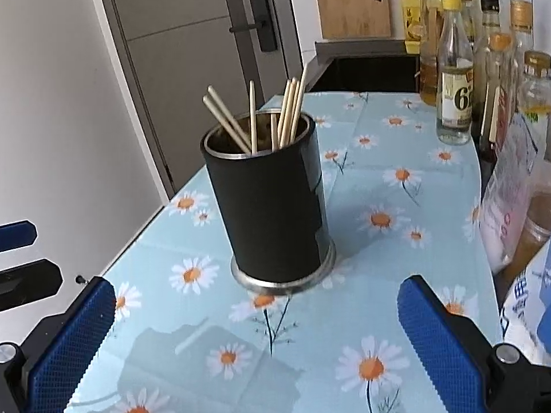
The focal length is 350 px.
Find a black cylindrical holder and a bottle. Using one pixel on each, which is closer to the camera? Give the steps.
Black cylindrical holder: pixel (269, 195), depth: about 29.6 cm
Bottle: pixel (453, 61), depth: about 46.7 cm
Compare the depths: 29.6 < 46.7
Closer to the camera: black cylindrical holder
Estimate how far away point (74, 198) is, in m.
1.513
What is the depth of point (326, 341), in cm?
29.5
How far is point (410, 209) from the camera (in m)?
0.420
